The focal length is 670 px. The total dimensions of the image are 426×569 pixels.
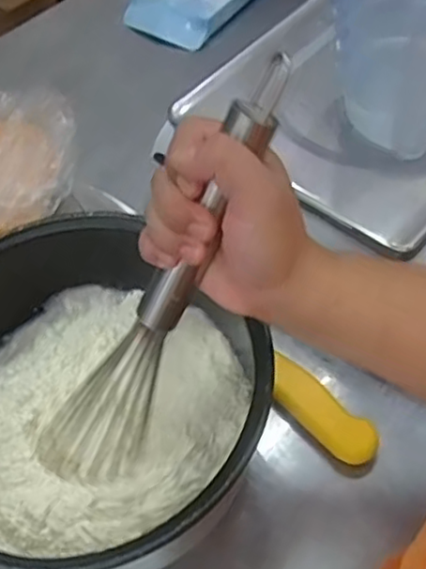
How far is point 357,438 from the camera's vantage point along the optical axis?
46.9 centimetres

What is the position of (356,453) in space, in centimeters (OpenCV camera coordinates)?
(9.9, 11.7, 46.6)

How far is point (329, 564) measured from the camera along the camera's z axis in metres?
0.446

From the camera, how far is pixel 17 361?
19.60 inches

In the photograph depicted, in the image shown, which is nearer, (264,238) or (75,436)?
(264,238)

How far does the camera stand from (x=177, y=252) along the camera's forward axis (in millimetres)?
339

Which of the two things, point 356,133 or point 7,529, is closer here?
point 7,529

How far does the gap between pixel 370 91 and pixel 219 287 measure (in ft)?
0.796

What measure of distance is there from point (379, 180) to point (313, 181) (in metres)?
0.050

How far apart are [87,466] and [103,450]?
0.016 m

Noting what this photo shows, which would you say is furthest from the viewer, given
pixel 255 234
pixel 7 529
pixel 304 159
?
pixel 304 159

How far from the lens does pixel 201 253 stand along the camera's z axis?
13.25 inches

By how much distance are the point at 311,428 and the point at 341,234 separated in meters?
0.141

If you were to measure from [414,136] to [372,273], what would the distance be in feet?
0.671

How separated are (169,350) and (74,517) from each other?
14.2 cm

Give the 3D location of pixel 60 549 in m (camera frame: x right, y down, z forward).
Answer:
(-0.093, 0.162, 0.406)

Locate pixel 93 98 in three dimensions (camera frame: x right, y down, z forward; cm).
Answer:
(-13.1, -20.3, 73.4)

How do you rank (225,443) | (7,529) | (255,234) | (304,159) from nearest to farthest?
(255,234), (7,529), (225,443), (304,159)

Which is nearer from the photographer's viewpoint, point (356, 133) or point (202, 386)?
point (202, 386)

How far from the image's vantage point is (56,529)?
1.341 ft

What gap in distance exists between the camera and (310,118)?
0.533m

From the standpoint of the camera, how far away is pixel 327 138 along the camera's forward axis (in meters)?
0.527

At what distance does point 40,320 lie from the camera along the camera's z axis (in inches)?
20.40
